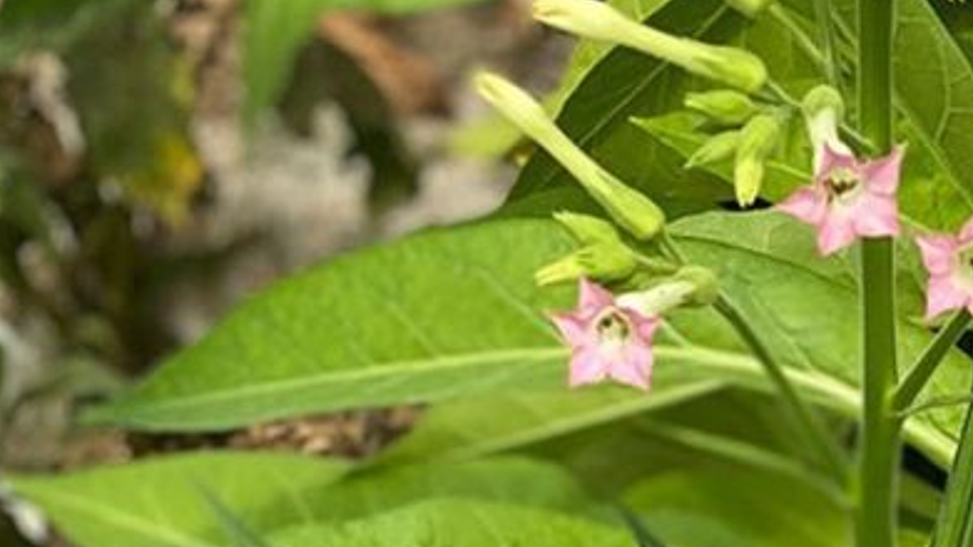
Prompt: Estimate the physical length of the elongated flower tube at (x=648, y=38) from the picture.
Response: 1.7 inches

